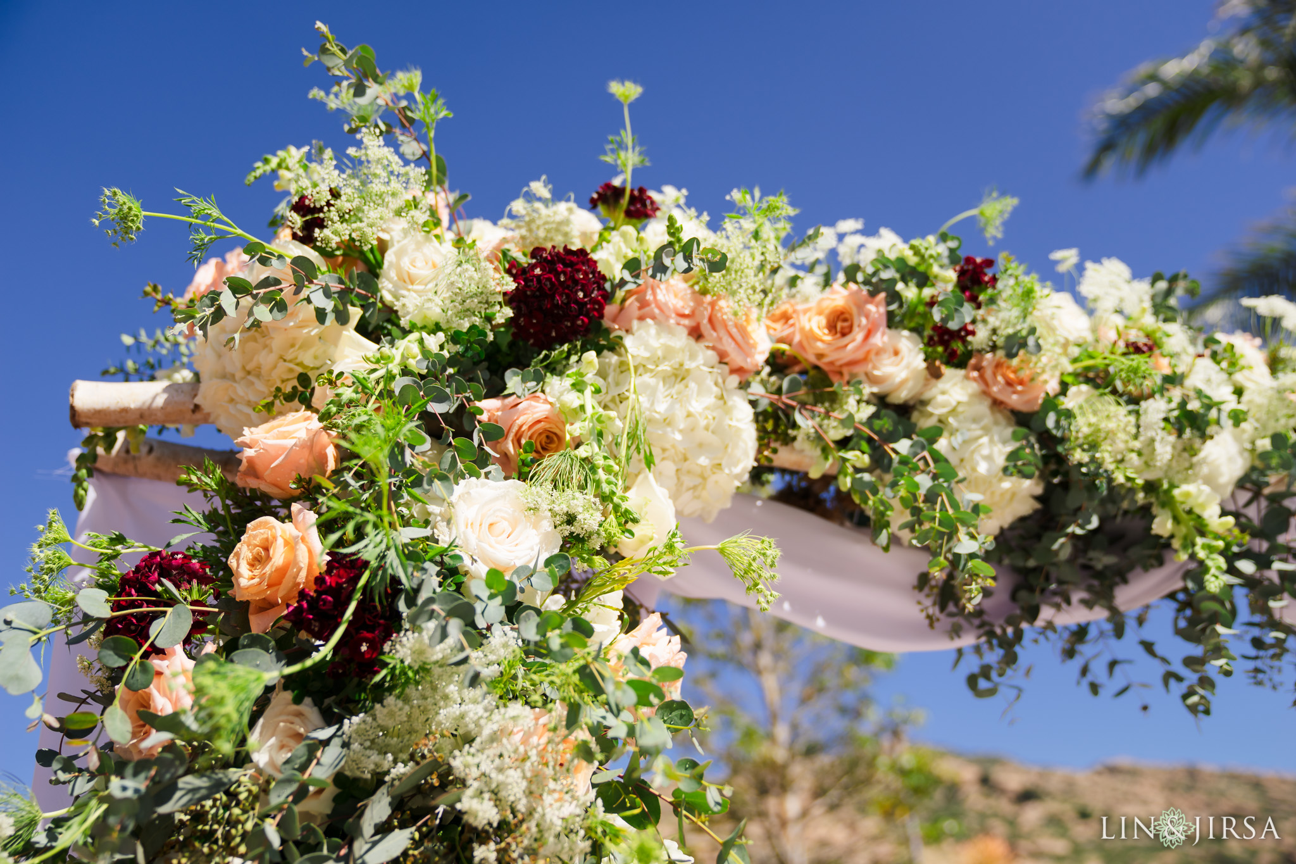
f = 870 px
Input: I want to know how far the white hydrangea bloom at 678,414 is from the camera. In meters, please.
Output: 0.66
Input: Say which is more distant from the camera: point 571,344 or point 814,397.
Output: point 814,397
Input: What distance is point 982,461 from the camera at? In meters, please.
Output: 0.79
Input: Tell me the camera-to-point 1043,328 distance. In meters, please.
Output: 0.82
